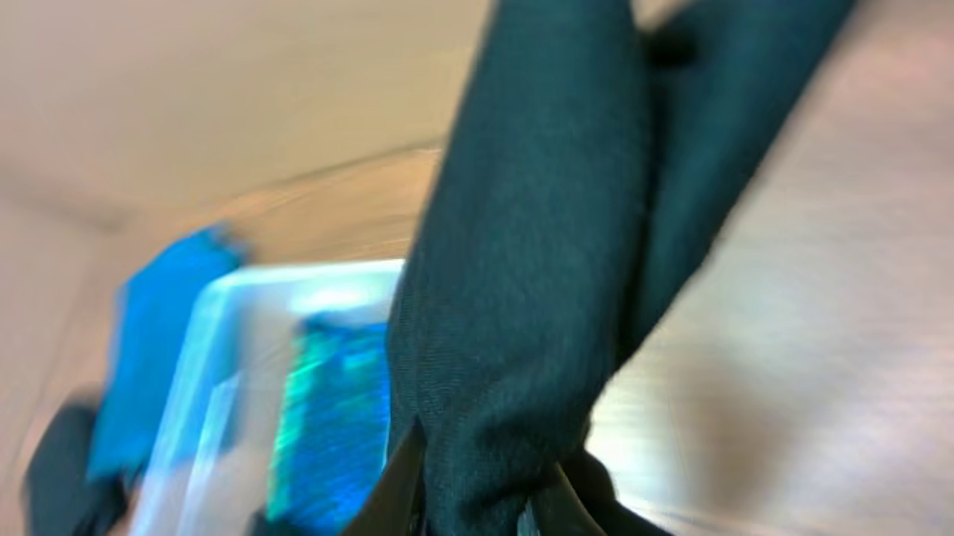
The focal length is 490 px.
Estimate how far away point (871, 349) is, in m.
0.325
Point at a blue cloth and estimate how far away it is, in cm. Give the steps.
Position in the image: (160, 291)
Edges: (86, 474), (204, 230)
Apparent span = sqrt((204 - 86)^2 + (474 - 230)^2) = 271 px
Physical span ≈ 35.0 cm
Distance from the camera = focal length * physical span / apparent span = 490 * 35.0 / 271 = 63.3 cm
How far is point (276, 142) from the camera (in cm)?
64.6
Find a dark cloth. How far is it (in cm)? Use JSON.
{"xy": [75, 506], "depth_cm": 63.7}
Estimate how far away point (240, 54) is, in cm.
50.5
